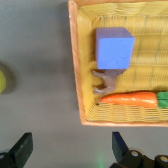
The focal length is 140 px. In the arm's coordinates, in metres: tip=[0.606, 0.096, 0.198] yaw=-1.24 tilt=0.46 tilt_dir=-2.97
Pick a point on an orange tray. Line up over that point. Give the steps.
Orange tray: pixel (76, 70)
Where the gripper would land: (80, 79)
Error right in the image ≈ -0.008 m
Error up in the image ≈ 0.022 m
Image right, in the arm's axes = (cos(yaw), sin(yaw)) = (cos(-1.24), sin(-1.24)) = (0.325, -0.946)
Image up, in the arm's axes = (-sin(yaw), cos(yaw)) = (0.946, 0.325)
Move = error right × image right + error up × image up = -0.008 × (0.325, -0.946) + 0.022 × (0.946, 0.325) = (0.018, 0.015) m
Target = tip + move = (0.606, 0.096) + (0.018, 0.015) = (0.624, 0.111) m
Length of the move = √(0.018² + 0.015²) = 0.023 m
Lined up already (within 0.02 m)? 0.023 ≥ 0.02, so no
